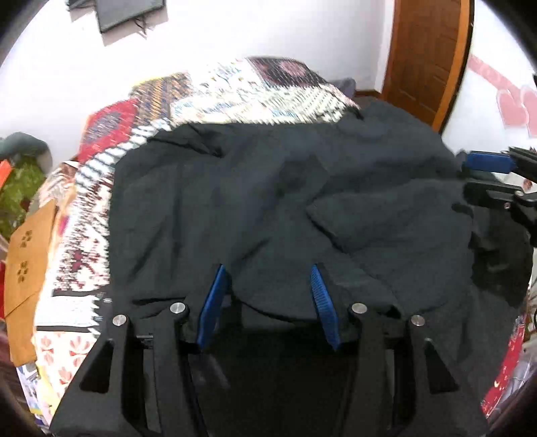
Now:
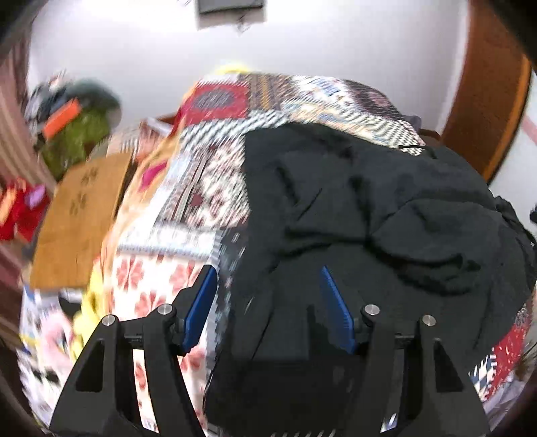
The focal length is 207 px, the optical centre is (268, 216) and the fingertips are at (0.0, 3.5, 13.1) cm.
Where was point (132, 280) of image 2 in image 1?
[49, 355]
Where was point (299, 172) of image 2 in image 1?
[146, 201]
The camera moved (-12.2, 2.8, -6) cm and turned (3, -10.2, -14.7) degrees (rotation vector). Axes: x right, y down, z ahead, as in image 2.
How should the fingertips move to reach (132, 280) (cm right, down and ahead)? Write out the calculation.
In image 1: (49, 355)
Lens distortion: too large to triangulate
Depth by eye ≈ 18.4 cm
Right of the camera ≈ -15.1 cm
Down from the camera ≈ 7.1 cm
From the fingertips = (right, down, depth) - fingertips = (-15.1, 7.1, 18.4) - (0.0, 3.5, 13.1) = (-15.1, 3.6, 5.3) cm
Between the fingers? no
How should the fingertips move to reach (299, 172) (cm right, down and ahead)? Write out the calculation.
In image 1: (146, 201)
Lens distortion: too large to triangulate
Depth by eye ≈ 26.0 cm
Right of the camera ≈ 4.0 cm
Down from the camera ≈ -5.7 cm
From the fingertips = (right, down, depth) - fingertips = (4.0, -5.7, 26.0) - (0.0, 3.5, 13.1) = (4.0, -9.2, 12.9) cm
Between the fingers? no
